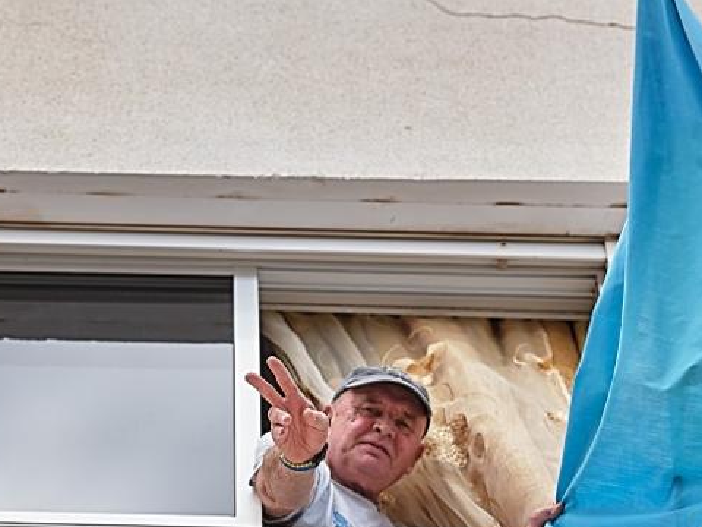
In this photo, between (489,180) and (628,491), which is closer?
(628,491)

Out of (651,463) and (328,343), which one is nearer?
(651,463)

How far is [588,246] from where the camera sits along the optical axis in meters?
5.43

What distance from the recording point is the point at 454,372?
17.2ft

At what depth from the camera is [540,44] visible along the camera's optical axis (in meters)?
5.79

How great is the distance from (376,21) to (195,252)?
3.49 feet

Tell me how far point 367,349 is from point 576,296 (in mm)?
648

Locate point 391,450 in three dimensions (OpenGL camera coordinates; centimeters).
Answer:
(11, -50, -479)

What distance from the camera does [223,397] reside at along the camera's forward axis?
4961mm

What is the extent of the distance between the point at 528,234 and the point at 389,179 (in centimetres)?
47

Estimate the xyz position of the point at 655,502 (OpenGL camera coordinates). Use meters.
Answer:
(0.74, -0.58, -4.40)

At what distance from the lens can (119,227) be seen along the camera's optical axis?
5.28 meters

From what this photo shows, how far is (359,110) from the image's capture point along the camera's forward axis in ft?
18.0

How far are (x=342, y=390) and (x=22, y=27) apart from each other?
167 cm

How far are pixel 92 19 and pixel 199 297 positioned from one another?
1.05 m

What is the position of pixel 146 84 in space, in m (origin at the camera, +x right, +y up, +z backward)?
(-0.63, 0.55, -5.49)

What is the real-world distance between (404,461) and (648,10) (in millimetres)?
1398

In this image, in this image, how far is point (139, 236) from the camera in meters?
5.27

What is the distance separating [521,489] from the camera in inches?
194

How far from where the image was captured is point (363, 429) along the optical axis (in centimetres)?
478
